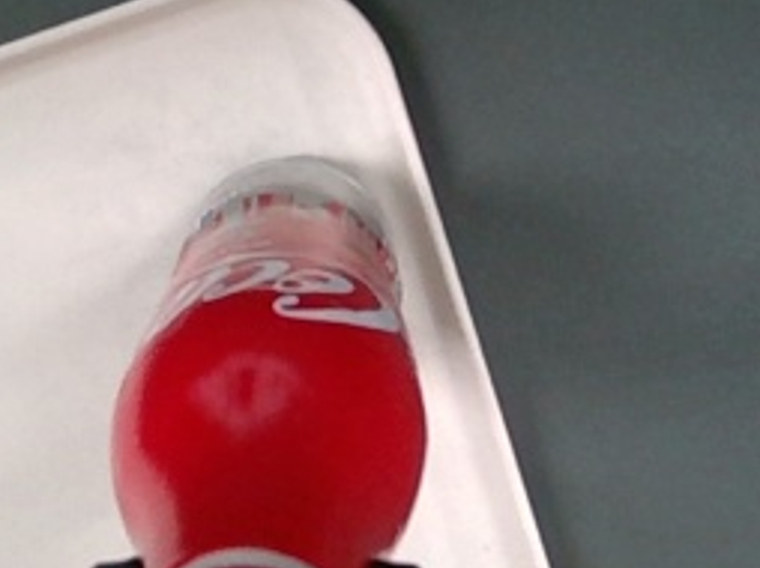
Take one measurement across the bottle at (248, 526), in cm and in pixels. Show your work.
Physical span ≈ 4.0 cm
Endpoints: (125, 524), (403, 530)
Span in pixels = √((403 - 125)² + (530 - 524)²) = 278 px
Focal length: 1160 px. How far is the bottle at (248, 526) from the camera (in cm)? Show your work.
Depth = focal length × physical span / span in pixels = 1160 × 4.0 / 278 = 16.7 cm
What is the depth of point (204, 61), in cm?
27.4
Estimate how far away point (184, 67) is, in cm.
27.5
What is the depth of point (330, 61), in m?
0.27
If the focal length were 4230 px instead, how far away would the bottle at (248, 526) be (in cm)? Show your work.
Depth = focal length × physical span / span in pixels = 4230 × 4.0 / 278 = 60.9 cm
